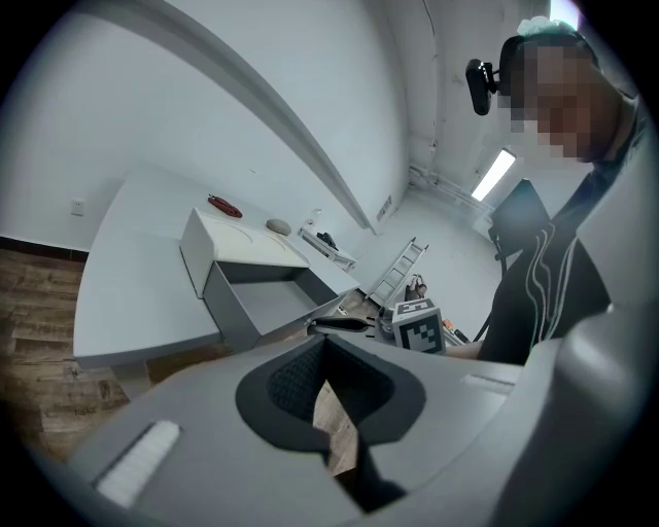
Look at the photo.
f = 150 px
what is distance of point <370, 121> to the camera I'd estimate 52.3 in.
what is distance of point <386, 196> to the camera I'd estimate 113.2 in.
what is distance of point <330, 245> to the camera I'd estimate 72.7 in.
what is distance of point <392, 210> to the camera I'd estimate 145.1 in.
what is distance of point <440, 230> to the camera I'd estimate 129.4 in.
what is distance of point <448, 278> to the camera I'd estimate 122.1 in.
